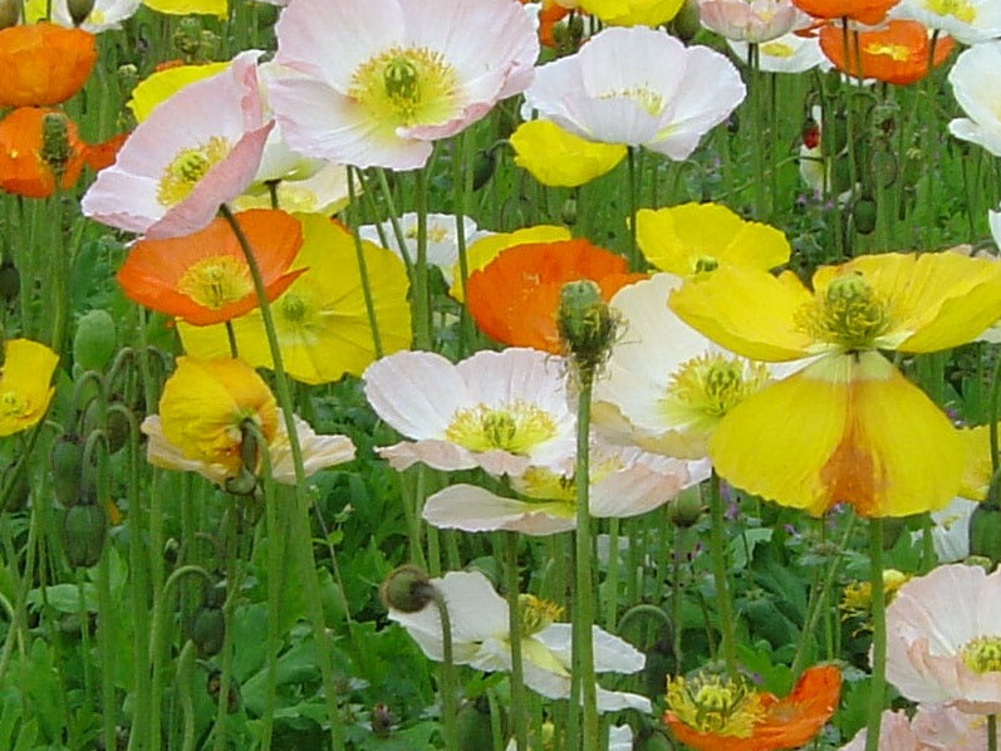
<question>Need the farther of the orange poppy flower near (214, 268) and the yellow poppy flower near (850, 373) from the camera.</question>
<answer>The orange poppy flower is further.</answer>
<question>Could you estimate how far the pink poppy flower near (394, 64) is from the camera?</question>
<answer>About 96.5 cm from the camera.</answer>
<question>From the pink poppy flower near (394, 64), how far is the yellow poppy flower near (850, 373)?</question>
<answer>Around 27.1 cm, point to point.</answer>
